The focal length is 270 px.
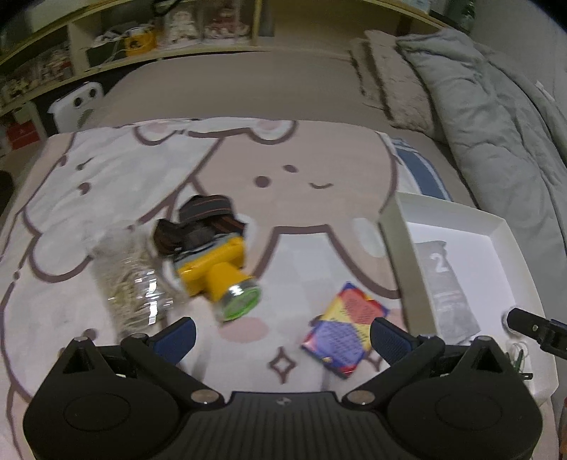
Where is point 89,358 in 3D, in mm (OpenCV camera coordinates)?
(-67, 35, 69)

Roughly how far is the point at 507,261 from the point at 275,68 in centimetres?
74.7

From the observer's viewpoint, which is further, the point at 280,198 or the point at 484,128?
the point at 484,128

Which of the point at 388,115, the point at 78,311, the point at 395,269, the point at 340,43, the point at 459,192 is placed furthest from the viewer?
the point at 340,43

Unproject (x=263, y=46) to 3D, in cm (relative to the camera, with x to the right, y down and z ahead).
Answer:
(-6.8, -73.6, 69.7)

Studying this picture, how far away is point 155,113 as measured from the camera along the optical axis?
0.450 metres

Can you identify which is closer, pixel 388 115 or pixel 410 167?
pixel 410 167

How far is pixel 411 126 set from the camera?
1.817 feet

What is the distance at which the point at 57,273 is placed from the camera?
0.239 metres

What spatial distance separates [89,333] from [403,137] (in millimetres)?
691

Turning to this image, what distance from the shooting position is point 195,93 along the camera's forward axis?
50.6 cm

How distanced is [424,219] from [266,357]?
0.942 ft

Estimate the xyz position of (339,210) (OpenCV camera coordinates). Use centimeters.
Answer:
(7.6, -6.6, 34.8)

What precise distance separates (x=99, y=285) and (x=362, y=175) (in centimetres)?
39.3

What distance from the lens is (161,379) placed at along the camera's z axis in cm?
6.7

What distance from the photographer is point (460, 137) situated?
1.451 ft

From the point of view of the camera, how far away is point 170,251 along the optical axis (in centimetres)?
25.7

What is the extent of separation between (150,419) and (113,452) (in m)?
0.014

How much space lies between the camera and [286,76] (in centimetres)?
60.1

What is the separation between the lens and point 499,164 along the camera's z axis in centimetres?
37.8

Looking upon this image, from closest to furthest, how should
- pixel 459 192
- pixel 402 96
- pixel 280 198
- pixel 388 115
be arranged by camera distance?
pixel 280 198 < pixel 459 192 < pixel 402 96 < pixel 388 115

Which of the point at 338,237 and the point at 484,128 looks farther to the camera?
the point at 484,128

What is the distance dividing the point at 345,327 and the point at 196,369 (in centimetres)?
15.1
